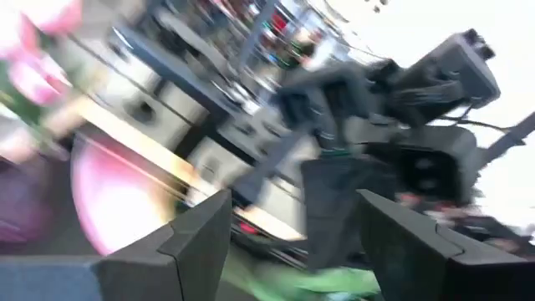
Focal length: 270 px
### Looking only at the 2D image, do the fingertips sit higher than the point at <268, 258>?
Yep.

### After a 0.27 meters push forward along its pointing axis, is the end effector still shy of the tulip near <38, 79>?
nope

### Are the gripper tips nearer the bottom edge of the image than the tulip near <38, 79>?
Yep.

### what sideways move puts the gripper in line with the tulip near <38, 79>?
7.8 inches to the left, roughly.

